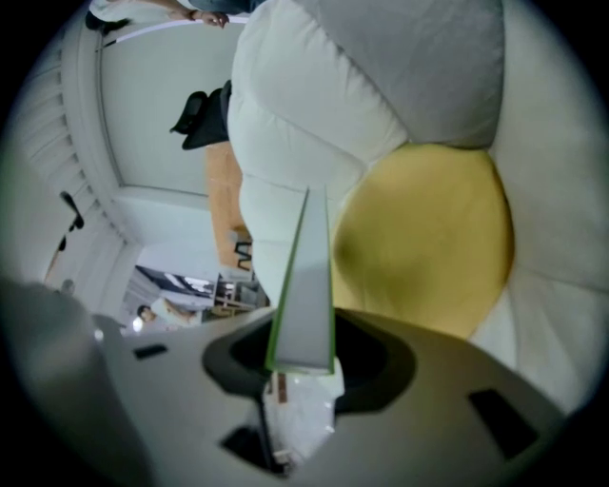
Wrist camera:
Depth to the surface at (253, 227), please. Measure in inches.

17.0

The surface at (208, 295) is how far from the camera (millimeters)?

4719

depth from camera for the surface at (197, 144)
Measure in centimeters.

53.6

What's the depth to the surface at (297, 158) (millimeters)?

269

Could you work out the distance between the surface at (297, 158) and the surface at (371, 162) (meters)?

0.148

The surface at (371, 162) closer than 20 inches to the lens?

yes

